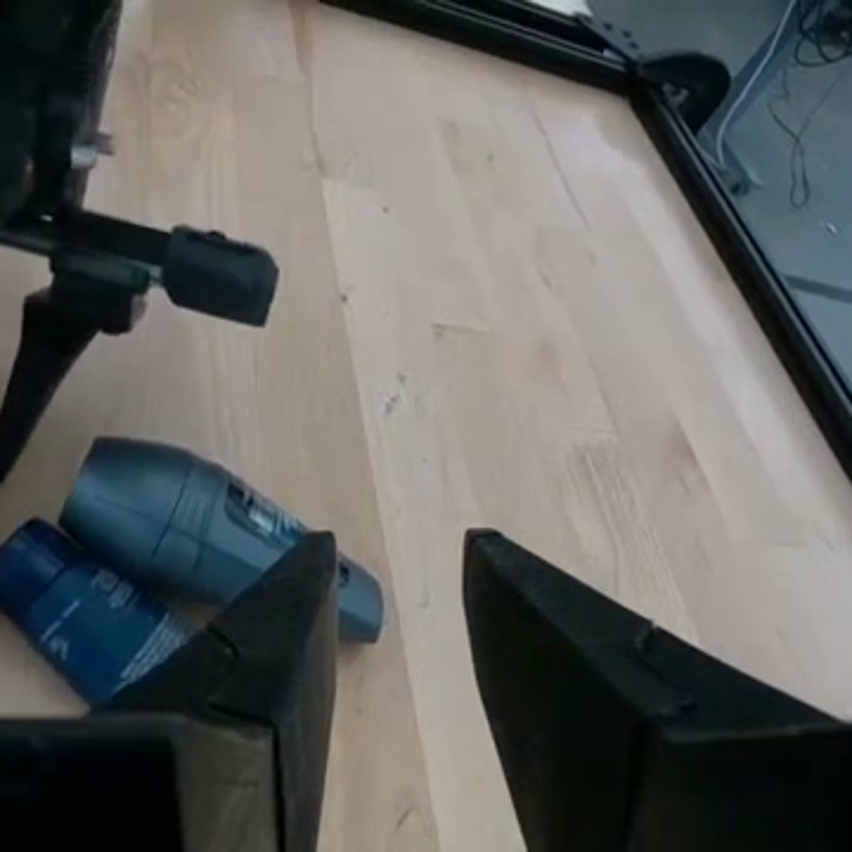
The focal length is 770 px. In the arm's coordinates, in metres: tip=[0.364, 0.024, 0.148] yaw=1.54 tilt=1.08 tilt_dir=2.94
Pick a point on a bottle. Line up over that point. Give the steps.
Bottle: pixel (107, 635)
Going straight down, the gripper lands at: (202, 817)
Offset right in the picture ≈ -0.036 m
Offset up in the picture ≈ 0.041 m
Picture right, in the arm's axes = (cos(yaw), sin(yaw)) = (cos(1.54), sin(1.54)) = (0.031, 1.000)
Picture up, in the arm's axes = (-sin(yaw), cos(yaw)) = (-1.000, 0.031)
Move = offset right * picture right + offset up * picture up = -0.036 * (0.031, 1.000) + 0.041 * (-1.000, 0.031) = (-0.042, -0.035) m
Goal = tip + move = (0.364, 0.024) + (-0.042, -0.035) = (0.322, -0.011) m
Length of the move = sqrt((-0.042)^2 + (-0.035)^2) = 0.055 m
Lined up already (within 0.02 m)? 0.055 >= 0.02, so no
